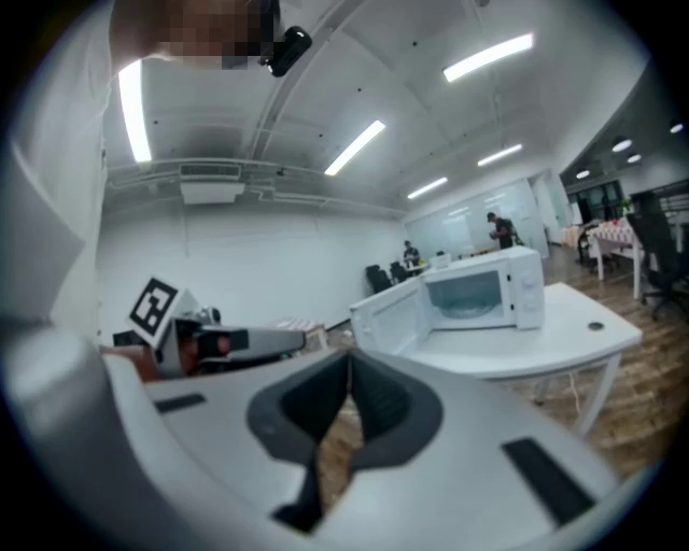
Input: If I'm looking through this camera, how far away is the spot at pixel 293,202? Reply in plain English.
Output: Estimated at 11.6 feet.
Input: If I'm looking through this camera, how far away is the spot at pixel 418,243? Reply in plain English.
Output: Estimated at 18.8 feet.
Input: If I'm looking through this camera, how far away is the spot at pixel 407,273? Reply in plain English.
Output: Estimated at 12.8 feet.
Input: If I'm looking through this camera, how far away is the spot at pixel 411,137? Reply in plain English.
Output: Estimated at 10.0 feet.
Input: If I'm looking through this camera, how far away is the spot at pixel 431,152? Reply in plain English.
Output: Estimated at 12.3 feet.
